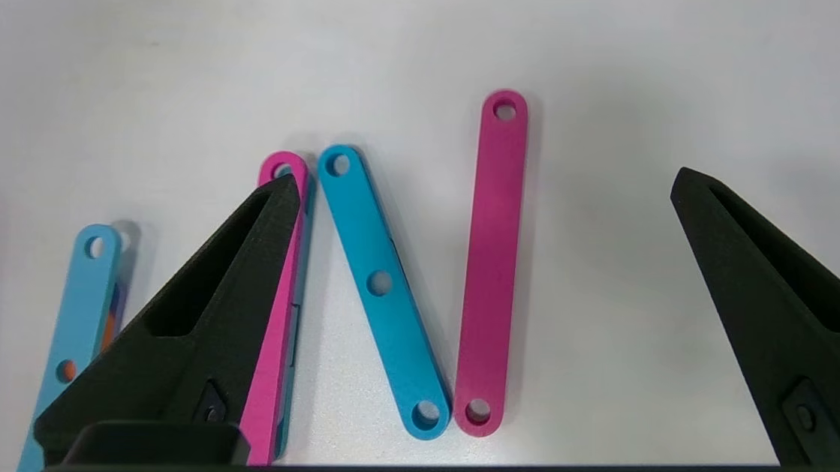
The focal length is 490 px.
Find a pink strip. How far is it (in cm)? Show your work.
Location: (502, 139)
Edge pixels: (476, 435), (506, 90)
Span in pixels = √((506 − 476)² + (435 − 90)²) = 346 px
Actual span ≈ 12.7 cm
Depth = focal length × actual span ÷ span in pixels = 490 × 12.7 ÷ 346 = 18.0 cm
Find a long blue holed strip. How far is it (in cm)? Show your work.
Location: (399, 334)
Edge pixels: (334, 146), (435, 438)
Span in pixels = √((435 − 334)² + (438 − 146)²) = 309 px
Actual span ≈ 11.7 cm
Depth = focal length × actual span ÷ span in pixels = 490 × 11.7 ÷ 309 = 18.6 cm
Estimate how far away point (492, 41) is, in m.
0.20
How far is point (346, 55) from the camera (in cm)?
21.3
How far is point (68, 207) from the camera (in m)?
0.22
